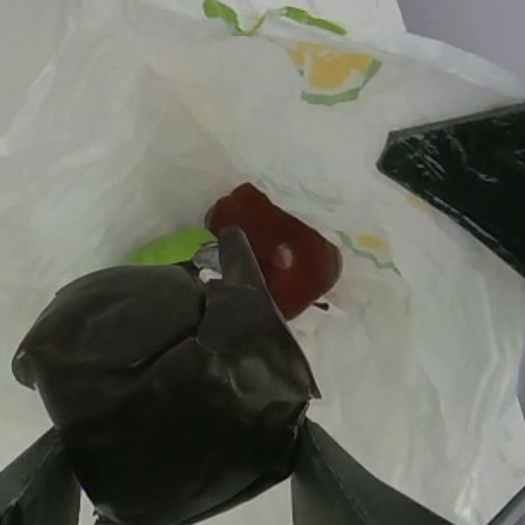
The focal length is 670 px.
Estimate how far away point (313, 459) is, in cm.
13.3
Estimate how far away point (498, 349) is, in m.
0.203
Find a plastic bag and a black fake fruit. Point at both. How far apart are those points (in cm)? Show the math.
Plastic bag: at (14, 165), depth: about 35.6 cm
Black fake fruit: at (166, 380), depth: about 12.7 cm
Difference in the image plane: about 13.9 cm
Depth difference = 35.6 - 12.7 = 22.9 cm
Total distance = sqrt(difference in the image plane^2 + depth difference^2) = sqrt(13.9^2 + 22.9^2) = 26.8 cm
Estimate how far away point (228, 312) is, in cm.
13.3
